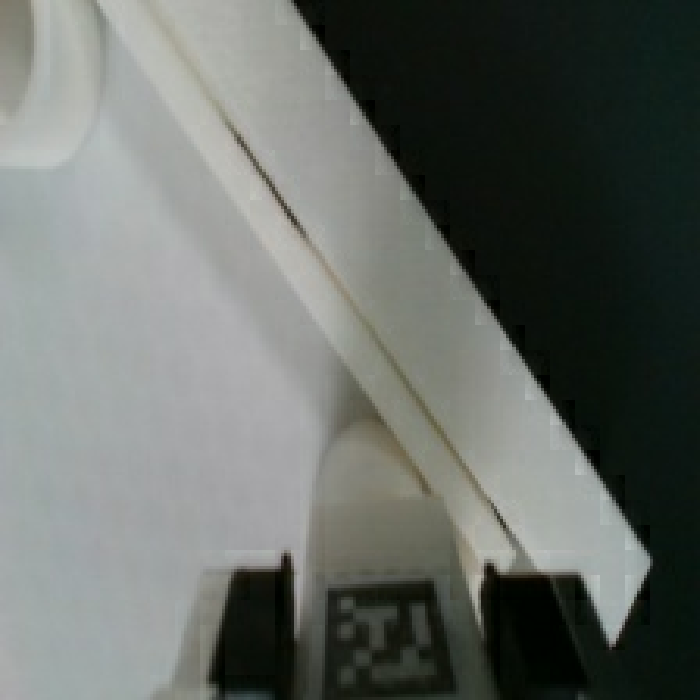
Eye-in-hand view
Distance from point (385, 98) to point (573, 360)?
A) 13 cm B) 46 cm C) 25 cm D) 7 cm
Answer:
D
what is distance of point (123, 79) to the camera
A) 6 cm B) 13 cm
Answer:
B
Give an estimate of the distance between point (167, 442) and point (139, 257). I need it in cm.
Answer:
3 cm.
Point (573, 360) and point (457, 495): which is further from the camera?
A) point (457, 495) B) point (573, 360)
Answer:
B
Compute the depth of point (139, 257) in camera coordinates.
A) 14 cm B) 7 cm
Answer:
A
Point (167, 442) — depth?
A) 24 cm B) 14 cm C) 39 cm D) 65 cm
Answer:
B
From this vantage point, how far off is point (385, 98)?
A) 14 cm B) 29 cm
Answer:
A
